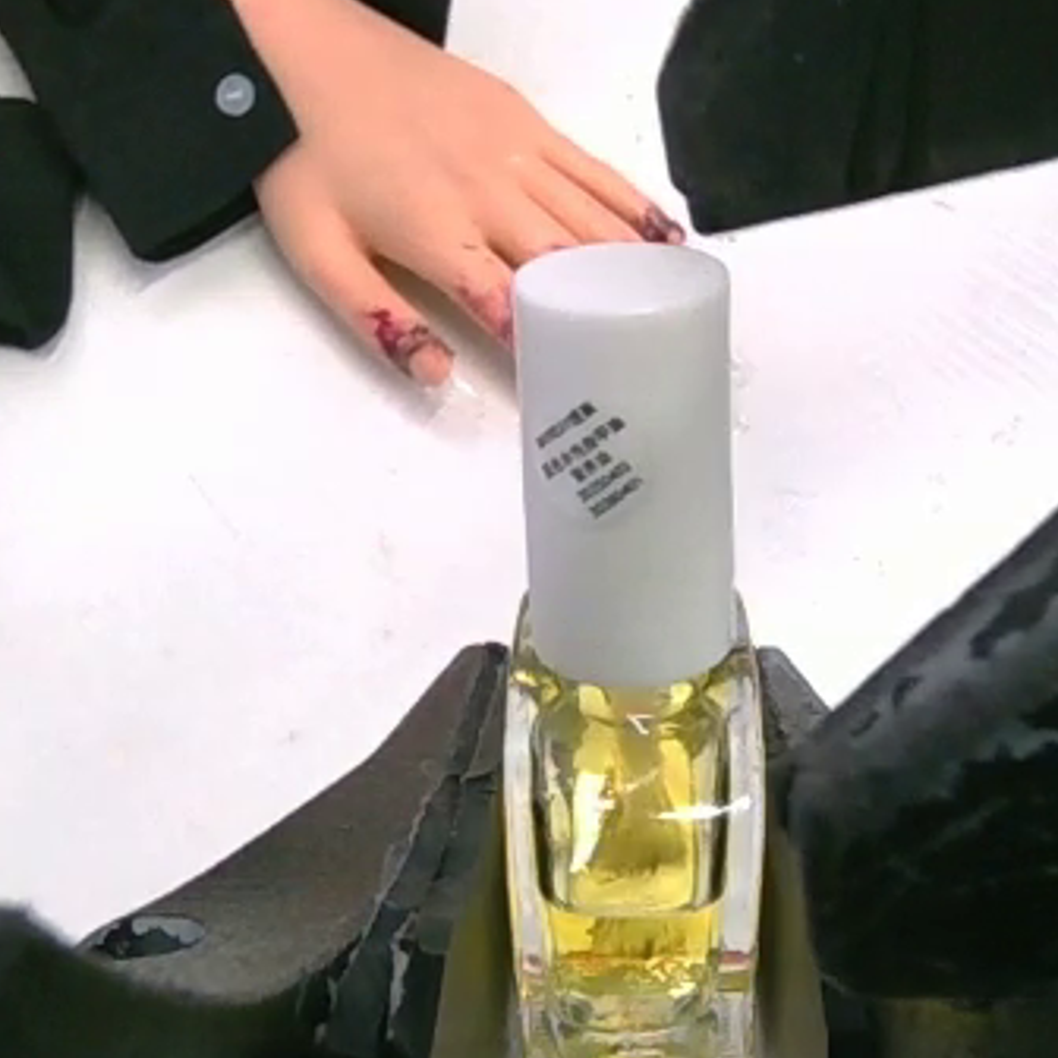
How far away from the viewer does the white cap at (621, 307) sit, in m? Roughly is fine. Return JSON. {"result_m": 0.10}
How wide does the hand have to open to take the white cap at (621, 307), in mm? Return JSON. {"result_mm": 15}
